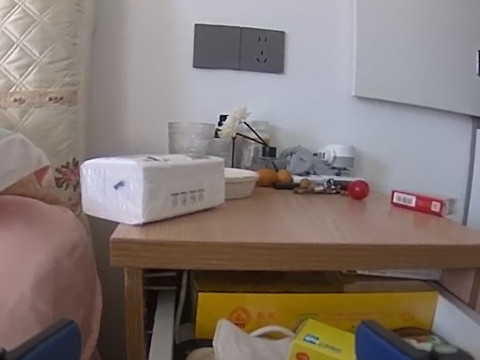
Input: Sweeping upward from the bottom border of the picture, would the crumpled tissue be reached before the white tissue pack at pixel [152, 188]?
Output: Yes.
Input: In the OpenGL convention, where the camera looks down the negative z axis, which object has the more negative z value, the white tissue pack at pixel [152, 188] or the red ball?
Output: The red ball.
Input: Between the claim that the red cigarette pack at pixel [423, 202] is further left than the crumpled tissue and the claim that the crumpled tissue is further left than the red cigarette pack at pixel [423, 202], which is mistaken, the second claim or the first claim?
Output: The first claim.
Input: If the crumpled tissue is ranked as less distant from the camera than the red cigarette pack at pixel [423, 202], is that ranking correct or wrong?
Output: Correct.
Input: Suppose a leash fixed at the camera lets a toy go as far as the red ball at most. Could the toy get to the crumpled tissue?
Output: Yes.
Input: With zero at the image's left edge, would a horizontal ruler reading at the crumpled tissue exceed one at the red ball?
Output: No.
